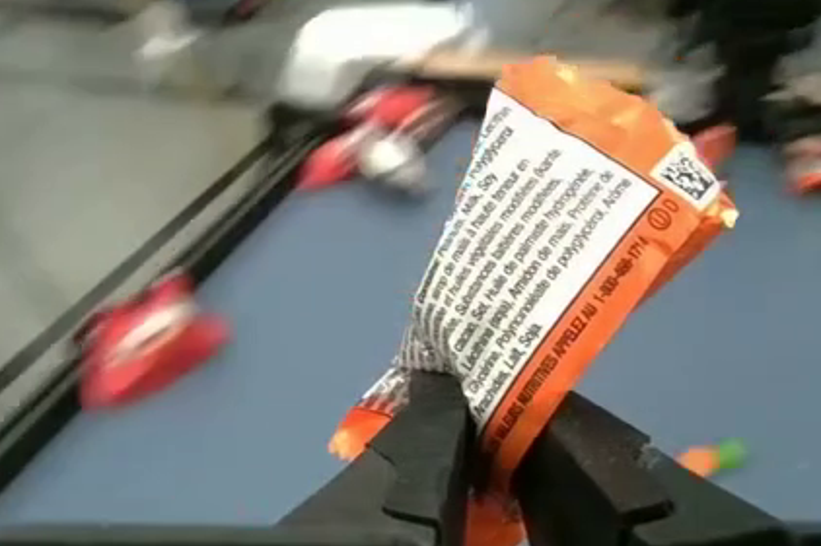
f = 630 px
Lining the jaws up with the orange wrapper @ 594,204 requires a translation of 0.011 m to the right and 0.038 m up.
